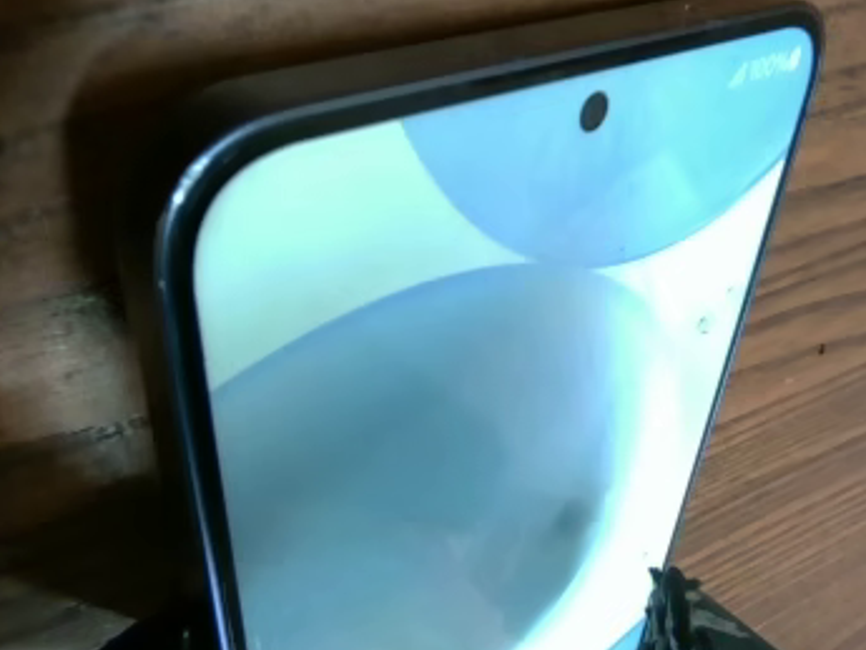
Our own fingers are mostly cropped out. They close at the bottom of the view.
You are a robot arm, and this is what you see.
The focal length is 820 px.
Distance from the claw tips to the phone at (448, 222) is estimated at 0.051 metres.
